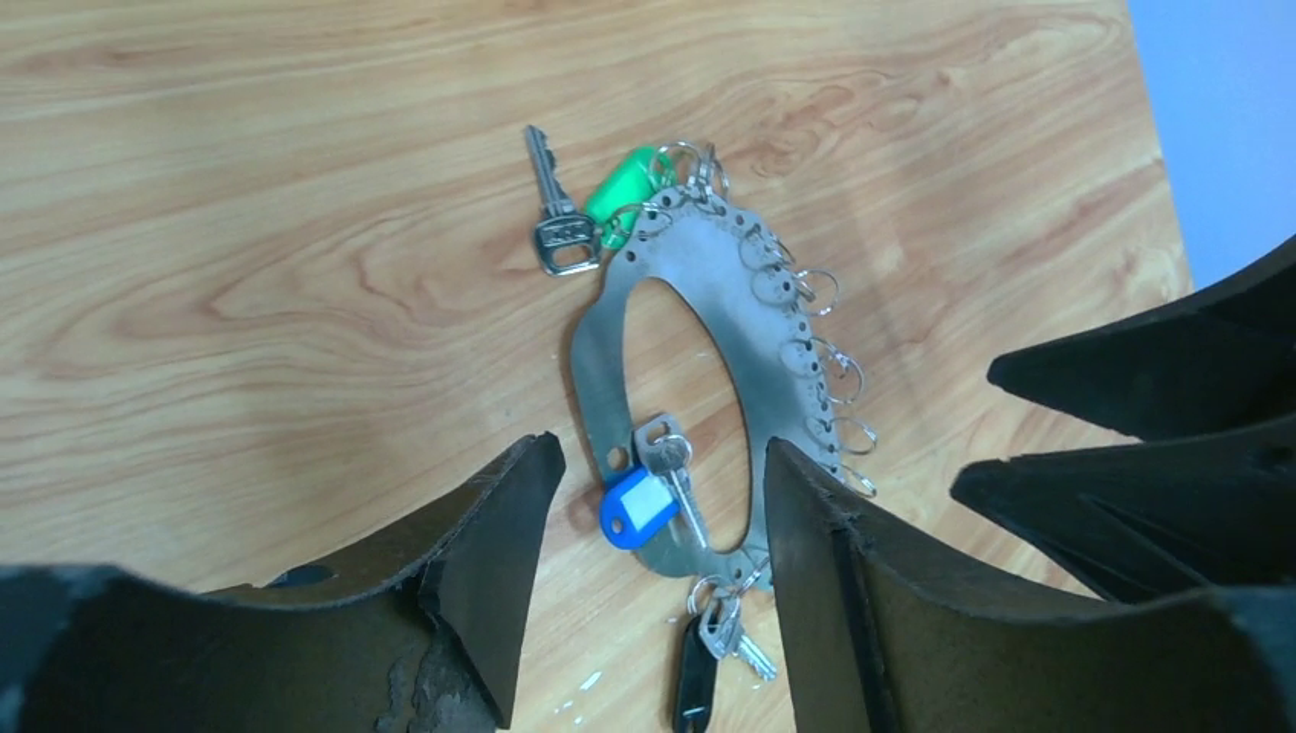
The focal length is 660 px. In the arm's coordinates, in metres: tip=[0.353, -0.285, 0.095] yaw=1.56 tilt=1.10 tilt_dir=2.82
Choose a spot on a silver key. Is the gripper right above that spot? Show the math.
Silver key: pixel (564, 229)
Where the gripper would land: (520, 449)
Error right in the image ≈ 0.010 m
Error up in the image ≈ 0.078 m
Image right, in the arm's axes = (cos(yaw), sin(yaw)) = (cos(1.56), sin(1.56)) = (0.011, 1.000)
Image up, in the arm's axes = (-sin(yaw), cos(yaw)) = (-1.000, 0.011)
Move = error right × image right + error up × image up = 0.010 × (0.011, 1.000) + 0.078 × (-1.000, 0.011) = (-0.078, 0.011) m
Target = tip + move = (0.353, -0.285) + (-0.078, 0.011) = (0.275, -0.274) m
Length of the move = √((-0.078)² + 0.011²) = 0.079 m
Lined up (within 0.02 m)? 0.079 ≥ 0.02, so no
